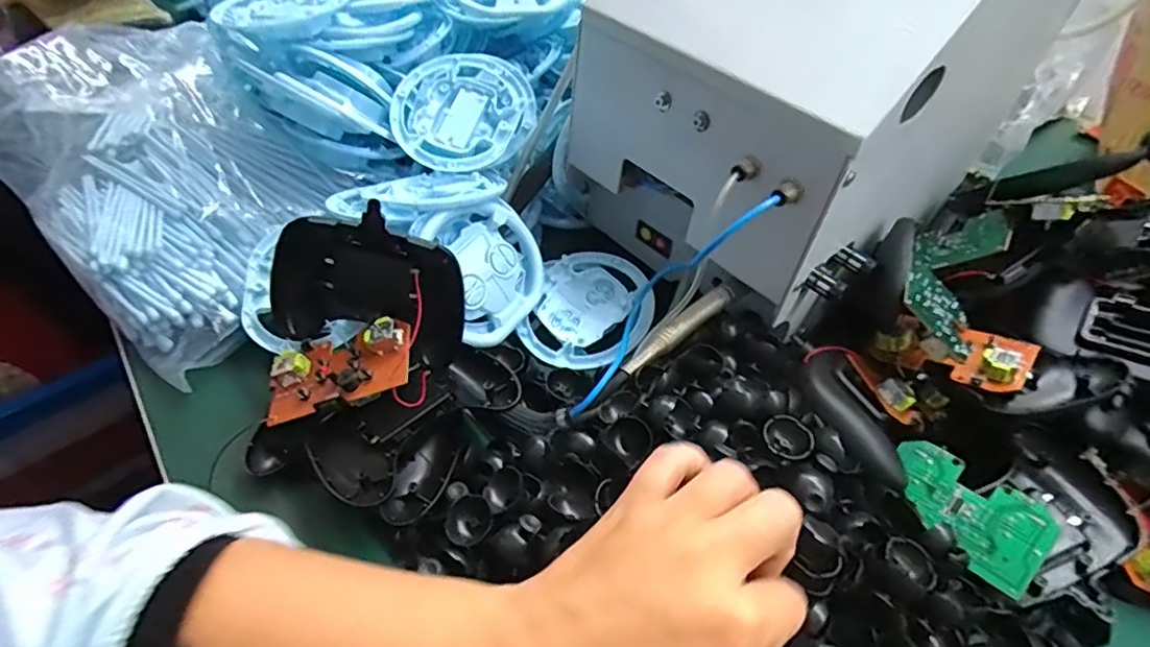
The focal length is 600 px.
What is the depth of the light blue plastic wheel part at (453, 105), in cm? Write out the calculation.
Opposite edges: (388, 114), (537, 114)
Physical span: about 12.0 cm
Apparent span = 537 - 388 = 149 px
Depth = focal length * physical span / apparent span = 600 * 12.0 / 149 = 48.3 cm
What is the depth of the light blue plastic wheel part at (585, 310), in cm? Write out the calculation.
Opposite edges: (517, 325), (651, 324)
Physical span: about 10.2 cm
Apparent span = sqrt((651 - 517)^2 + (325 - 324)^2) = 134 px
Depth = focal length * physical span / apparent span = 600 * 10.2 / 134 = 45.7 cm
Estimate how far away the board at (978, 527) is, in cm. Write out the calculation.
Opposite edges: (896, 452), (1053, 548)
Physical span: about 11.0 cm
Apparent span = sqrt((1053 - 896)^2 + (548 - 452)^2) = 184 px
Depth = focal length * physical span / apparent span = 600 * 11.0 / 184 = 35.9 cm
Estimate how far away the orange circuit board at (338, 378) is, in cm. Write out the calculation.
Opposite edges: (271, 394), (412, 345)
Physical span: about 9.2 cm
Apparent span = sqrt((412 - 271)^2 + (394 - 345)^2) = 149 px
Depth = focal length * physical span / apparent span = 600 * 9.2 / 149 = 37.0 cm
